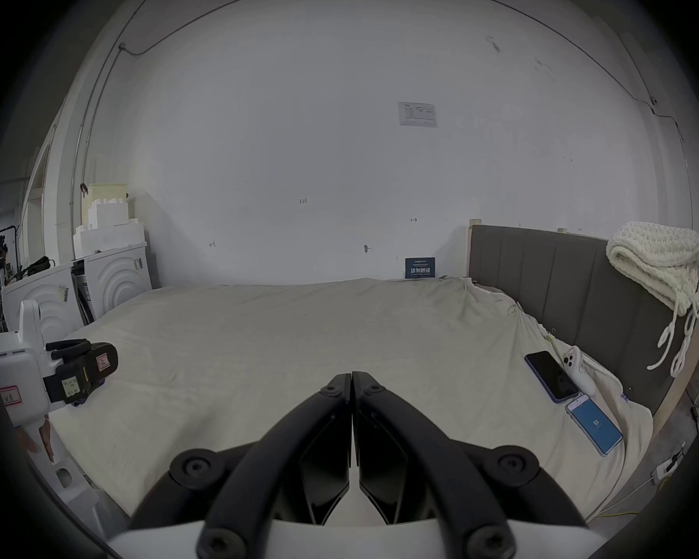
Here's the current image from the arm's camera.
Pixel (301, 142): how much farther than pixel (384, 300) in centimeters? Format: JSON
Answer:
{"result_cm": 20.6}
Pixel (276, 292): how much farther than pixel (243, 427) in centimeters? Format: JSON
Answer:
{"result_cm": 75.4}
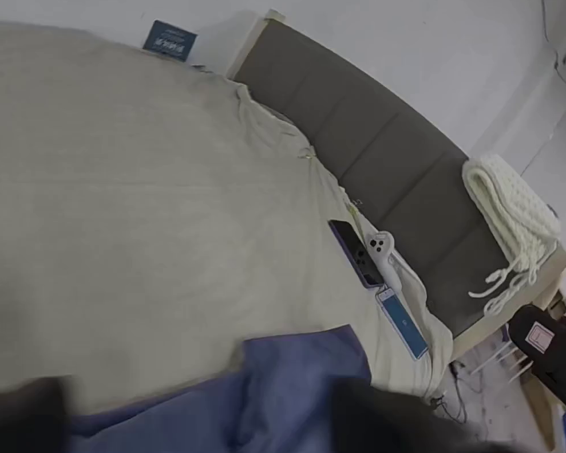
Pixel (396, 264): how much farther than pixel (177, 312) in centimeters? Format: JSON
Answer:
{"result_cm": 39.7}
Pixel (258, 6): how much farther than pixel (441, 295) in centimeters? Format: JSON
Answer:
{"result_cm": 40.2}
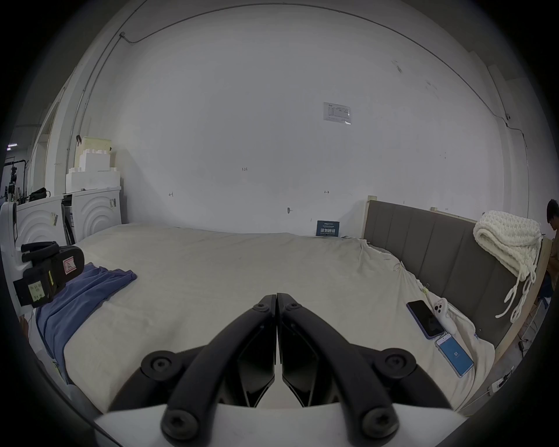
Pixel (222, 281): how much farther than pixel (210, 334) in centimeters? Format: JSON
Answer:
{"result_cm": 22.6}
